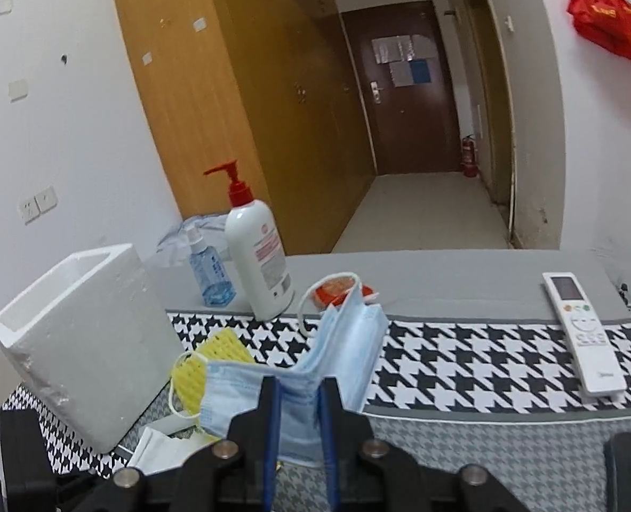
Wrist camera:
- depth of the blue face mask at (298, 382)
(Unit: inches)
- 4.6 inches
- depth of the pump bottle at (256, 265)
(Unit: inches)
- 14.7 inches
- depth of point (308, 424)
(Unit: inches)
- 4.5 inches
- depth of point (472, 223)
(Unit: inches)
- 88.2 inches
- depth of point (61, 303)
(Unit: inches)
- 8.8 inches
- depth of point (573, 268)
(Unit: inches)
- 14.0 inches
